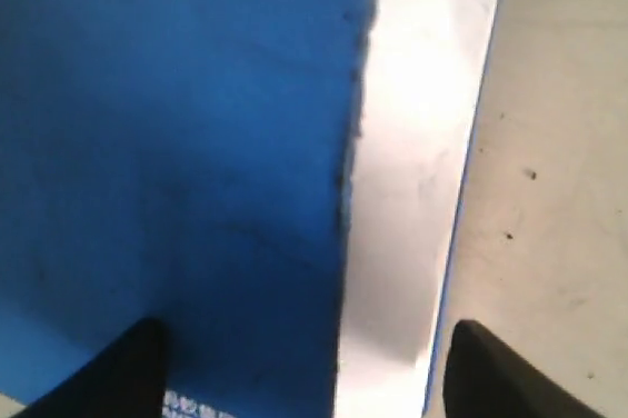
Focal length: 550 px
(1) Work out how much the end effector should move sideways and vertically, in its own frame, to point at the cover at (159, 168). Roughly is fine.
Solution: left: 30 millimetres and up: 42 millimetres
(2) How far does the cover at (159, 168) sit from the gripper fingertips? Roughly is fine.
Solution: 52 millimetres
